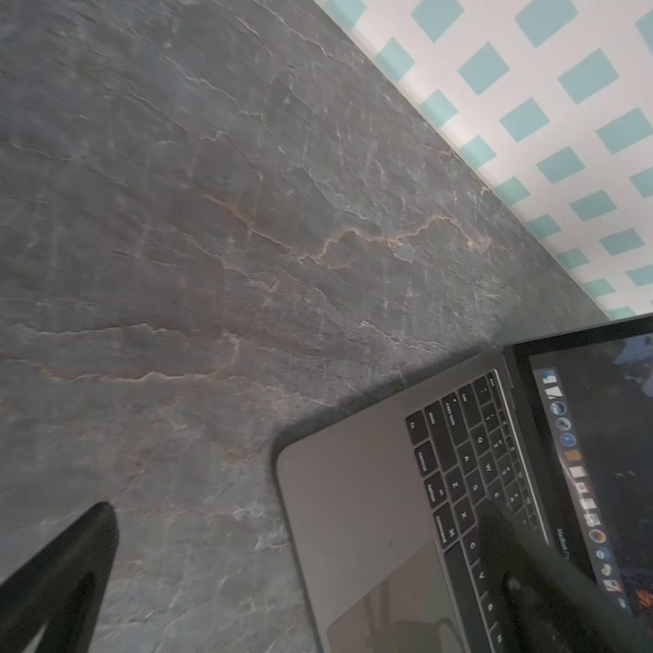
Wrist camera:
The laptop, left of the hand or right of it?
right
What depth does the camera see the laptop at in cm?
That's 25.2 centimetres.
